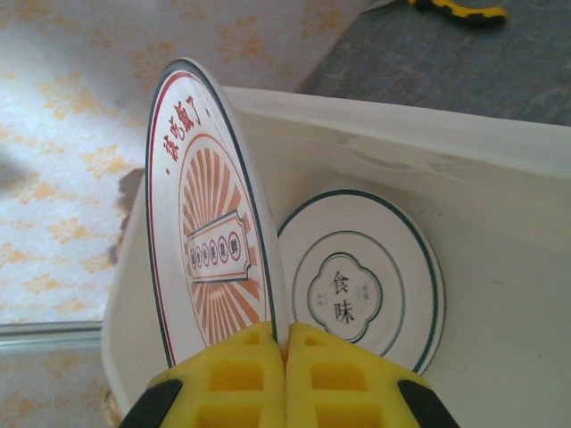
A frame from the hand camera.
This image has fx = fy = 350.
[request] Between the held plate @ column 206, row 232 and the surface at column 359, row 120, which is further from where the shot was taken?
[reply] held plate @ column 206, row 232
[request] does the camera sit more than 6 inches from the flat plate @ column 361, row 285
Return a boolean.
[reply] true
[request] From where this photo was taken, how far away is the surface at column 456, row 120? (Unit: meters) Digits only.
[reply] 0.109
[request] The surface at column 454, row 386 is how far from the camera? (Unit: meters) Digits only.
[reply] 0.253
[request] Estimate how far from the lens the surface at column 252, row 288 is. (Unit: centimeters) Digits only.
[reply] 13.6
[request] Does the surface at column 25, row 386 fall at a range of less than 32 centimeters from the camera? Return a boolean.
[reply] false
